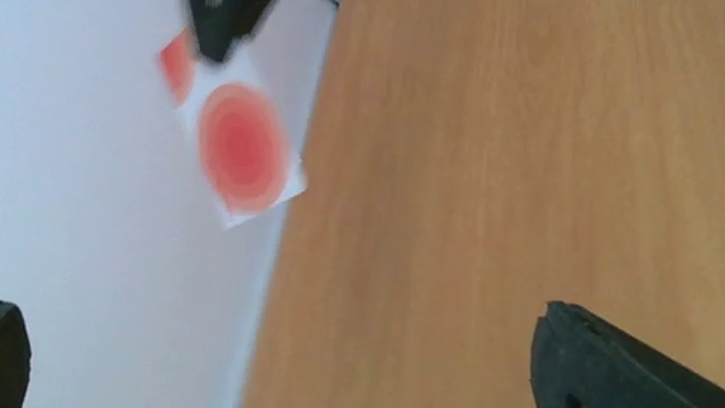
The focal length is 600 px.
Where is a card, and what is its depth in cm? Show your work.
Pixel: (228, 114)
Opposite edges: (206, 61), (269, 209)
Apparent span = √((269 − 206)² + (209 − 61)²) = 161 px
Physical span ≈ 6.2 cm
Distance = focal length × physical span / apparent span = 600 × 6.2 / 161 = 23.1 cm
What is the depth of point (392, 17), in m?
0.769
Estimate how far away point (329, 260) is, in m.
0.661
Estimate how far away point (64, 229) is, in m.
0.632
